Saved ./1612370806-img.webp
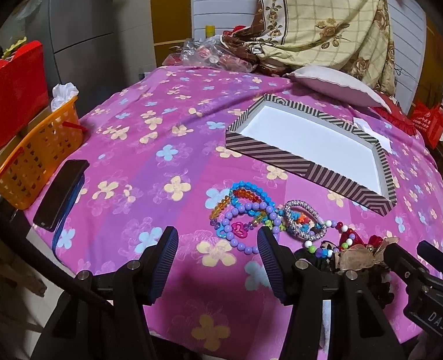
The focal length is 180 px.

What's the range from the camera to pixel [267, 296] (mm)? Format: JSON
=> {"value_mm": 158}
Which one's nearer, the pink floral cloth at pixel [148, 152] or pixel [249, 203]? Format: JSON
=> {"value": "pixel [249, 203]"}
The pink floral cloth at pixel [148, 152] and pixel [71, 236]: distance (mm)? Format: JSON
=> {"value_mm": 203}
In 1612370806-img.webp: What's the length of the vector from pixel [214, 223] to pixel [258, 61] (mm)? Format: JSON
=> {"value_mm": 929}
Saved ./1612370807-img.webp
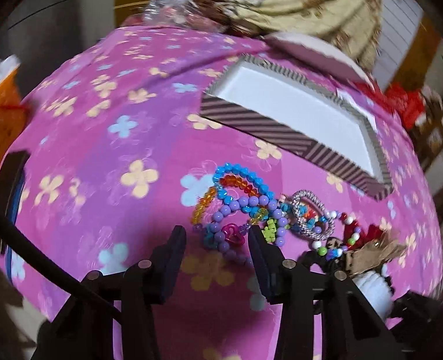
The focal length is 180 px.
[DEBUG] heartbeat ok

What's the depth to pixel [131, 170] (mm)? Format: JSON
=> {"value_mm": 173}
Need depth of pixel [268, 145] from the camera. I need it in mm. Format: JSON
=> {"value_mm": 228}
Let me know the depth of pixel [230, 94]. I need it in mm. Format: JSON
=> {"value_mm": 272}
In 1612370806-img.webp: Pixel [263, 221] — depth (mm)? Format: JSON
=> {"value_mm": 214}
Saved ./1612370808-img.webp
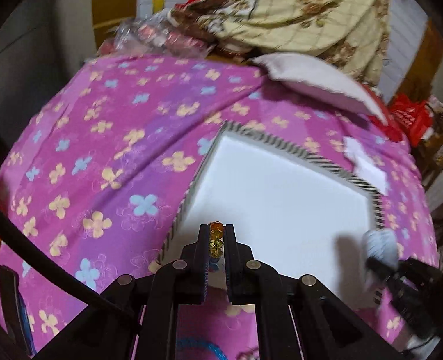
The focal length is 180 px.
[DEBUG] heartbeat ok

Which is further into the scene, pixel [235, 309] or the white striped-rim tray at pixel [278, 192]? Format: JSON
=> {"value": "white striped-rim tray at pixel [278, 192]"}
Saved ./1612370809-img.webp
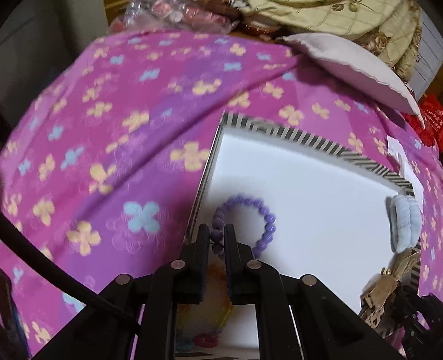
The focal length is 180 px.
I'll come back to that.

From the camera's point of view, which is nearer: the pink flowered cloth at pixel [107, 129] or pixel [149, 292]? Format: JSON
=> {"value": "pixel [149, 292]"}
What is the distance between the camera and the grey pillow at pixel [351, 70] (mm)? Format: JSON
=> {"value_mm": 225}
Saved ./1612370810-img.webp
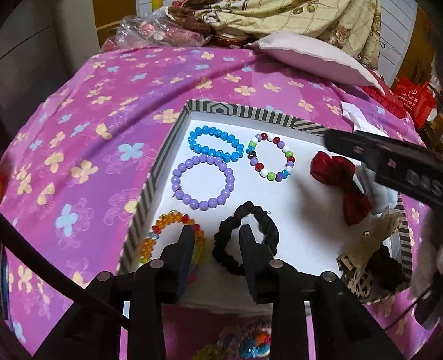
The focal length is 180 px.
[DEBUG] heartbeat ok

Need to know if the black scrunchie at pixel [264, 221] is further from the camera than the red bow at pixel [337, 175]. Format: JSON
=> {"value": false}
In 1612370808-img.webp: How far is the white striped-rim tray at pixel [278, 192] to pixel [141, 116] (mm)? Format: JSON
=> {"value_mm": 288}
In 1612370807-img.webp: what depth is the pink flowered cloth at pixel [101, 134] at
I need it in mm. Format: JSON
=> {"value_mm": 189}
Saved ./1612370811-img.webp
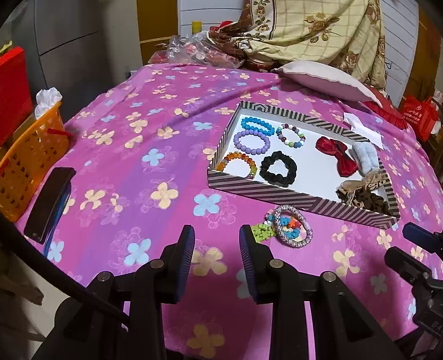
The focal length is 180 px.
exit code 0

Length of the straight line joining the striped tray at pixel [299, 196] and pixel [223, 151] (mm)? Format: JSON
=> {"value_mm": 140}
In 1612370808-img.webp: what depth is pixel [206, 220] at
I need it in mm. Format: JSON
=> {"value_mm": 219}
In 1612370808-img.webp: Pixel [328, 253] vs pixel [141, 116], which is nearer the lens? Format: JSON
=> {"value": "pixel [328, 253]"}
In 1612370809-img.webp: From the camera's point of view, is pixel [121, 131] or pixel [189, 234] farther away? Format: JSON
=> {"value": "pixel [121, 131]"}
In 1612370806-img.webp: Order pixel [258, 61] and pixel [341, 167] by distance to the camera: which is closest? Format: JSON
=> {"value": "pixel [341, 167]"}
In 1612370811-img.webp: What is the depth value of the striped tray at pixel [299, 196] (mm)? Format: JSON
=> {"value_mm": 213}
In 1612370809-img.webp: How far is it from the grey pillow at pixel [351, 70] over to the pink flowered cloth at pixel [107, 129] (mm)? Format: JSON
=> {"value_mm": 433}
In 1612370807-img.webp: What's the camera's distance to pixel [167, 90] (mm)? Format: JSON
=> {"value_mm": 257}
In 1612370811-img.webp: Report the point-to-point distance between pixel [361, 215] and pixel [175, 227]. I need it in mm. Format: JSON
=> {"value_mm": 266}
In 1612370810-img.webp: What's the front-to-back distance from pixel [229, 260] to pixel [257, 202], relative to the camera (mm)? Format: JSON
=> {"value_mm": 41}
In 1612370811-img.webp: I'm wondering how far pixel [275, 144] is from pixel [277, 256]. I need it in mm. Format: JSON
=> {"value_mm": 212}
